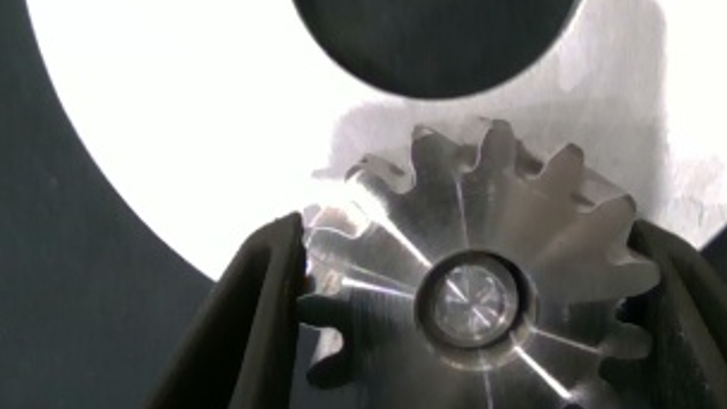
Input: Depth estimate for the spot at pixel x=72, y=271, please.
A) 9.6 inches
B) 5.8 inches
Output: B) 5.8 inches
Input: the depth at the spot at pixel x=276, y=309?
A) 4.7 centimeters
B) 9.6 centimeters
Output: B) 9.6 centimeters
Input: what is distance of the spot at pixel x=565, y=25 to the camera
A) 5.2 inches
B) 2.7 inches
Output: A) 5.2 inches
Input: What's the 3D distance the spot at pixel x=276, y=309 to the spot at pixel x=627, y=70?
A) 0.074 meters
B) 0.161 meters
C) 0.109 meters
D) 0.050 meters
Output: A) 0.074 meters
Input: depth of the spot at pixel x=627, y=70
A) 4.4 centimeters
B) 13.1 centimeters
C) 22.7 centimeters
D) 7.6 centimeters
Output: B) 13.1 centimeters
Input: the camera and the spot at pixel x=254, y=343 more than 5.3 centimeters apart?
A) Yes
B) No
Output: A) Yes
